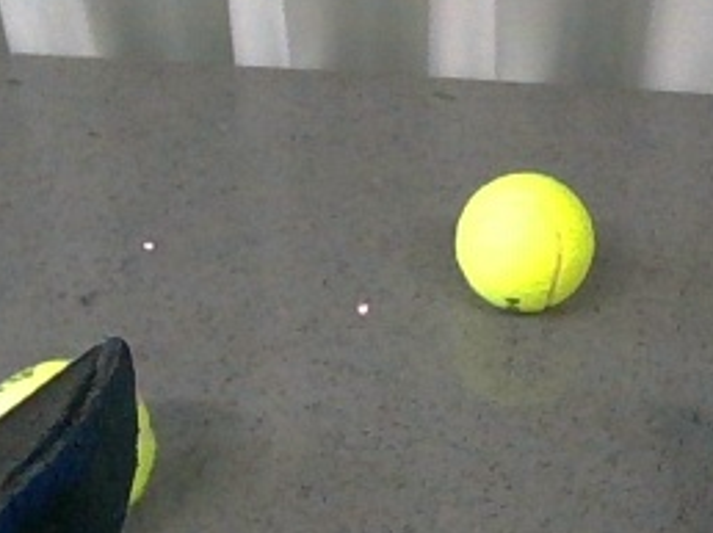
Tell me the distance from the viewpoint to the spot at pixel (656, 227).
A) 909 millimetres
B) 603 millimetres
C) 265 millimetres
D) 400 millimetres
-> B)
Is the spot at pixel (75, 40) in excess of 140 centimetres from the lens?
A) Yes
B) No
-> B)
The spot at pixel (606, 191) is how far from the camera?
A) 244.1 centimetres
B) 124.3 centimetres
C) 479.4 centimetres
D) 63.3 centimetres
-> D)
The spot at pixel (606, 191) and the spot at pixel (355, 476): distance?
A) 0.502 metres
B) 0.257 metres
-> B)
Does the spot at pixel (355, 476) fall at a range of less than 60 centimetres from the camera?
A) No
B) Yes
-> B)
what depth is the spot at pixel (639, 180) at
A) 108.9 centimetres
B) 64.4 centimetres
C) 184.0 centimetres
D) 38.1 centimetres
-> B)
